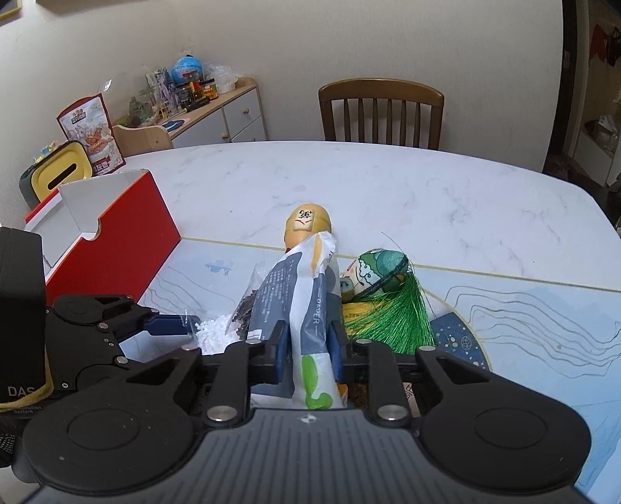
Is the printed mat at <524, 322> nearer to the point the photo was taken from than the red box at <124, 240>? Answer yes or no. yes
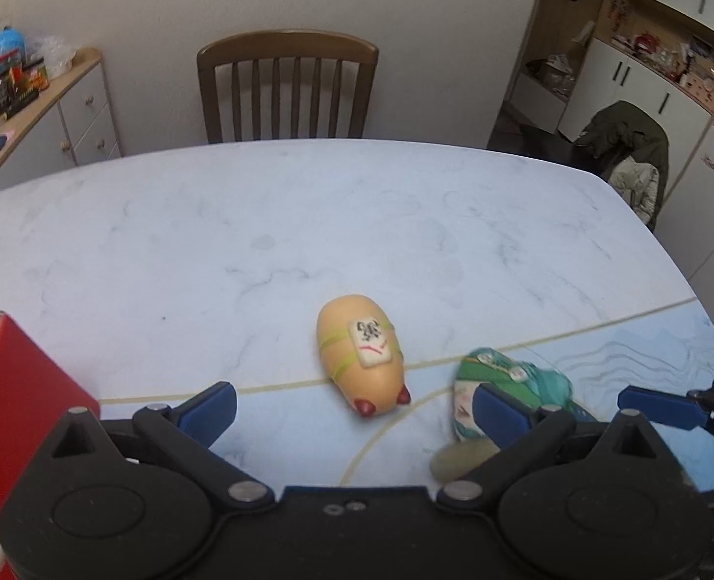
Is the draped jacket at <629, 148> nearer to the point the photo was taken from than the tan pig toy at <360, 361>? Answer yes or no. no
